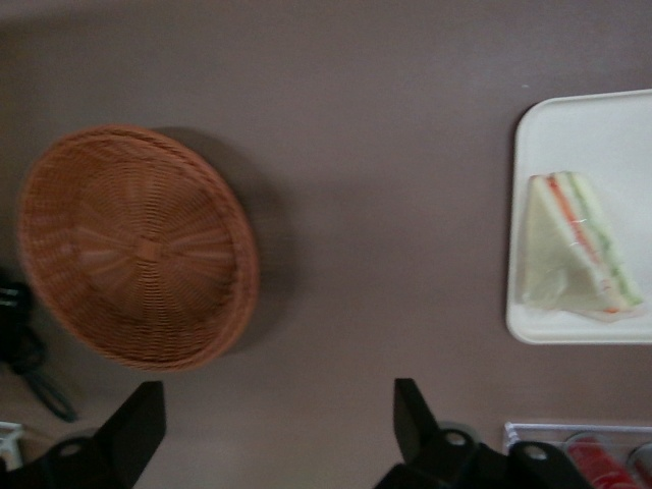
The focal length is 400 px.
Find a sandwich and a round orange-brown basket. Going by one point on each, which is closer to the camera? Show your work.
Sandwich: at (576, 272), depth ≈ 42.7 cm
Round orange-brown basket: at (137, 238), depth ≈ 48.2 cm
Compare the depths: 42.7 < 48.2
Closer to the camera: sandwich
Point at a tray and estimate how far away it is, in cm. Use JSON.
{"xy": [596, 137], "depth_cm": 38.6}
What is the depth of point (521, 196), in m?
0.413
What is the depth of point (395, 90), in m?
0.404
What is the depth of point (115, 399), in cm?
58.7
